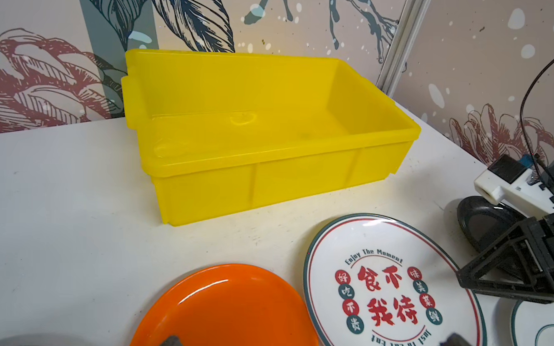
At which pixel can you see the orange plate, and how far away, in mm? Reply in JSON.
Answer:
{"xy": [225, 342], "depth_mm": 248}

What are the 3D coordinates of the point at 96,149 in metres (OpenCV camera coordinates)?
(-0.240, -0.029, 0.414)

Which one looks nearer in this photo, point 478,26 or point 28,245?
point 28,245

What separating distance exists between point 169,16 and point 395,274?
0.470m

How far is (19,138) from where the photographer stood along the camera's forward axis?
40.9 cm

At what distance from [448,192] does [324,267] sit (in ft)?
0.943

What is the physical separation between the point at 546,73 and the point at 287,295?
602 millimetres

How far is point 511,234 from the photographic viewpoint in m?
0.236

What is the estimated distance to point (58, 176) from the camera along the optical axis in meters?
0.370

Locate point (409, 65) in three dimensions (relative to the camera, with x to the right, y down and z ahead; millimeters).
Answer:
(353, -266, 720)

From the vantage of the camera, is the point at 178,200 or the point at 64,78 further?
the point at 64,78

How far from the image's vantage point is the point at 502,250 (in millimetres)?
239

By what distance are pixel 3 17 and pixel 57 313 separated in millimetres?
327

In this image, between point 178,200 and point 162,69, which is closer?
point 178,200

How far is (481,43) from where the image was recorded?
558 mm

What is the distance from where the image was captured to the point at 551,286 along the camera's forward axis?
205 millimetres

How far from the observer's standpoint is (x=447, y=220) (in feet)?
1.338

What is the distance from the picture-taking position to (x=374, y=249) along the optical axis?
35.0 centimetres
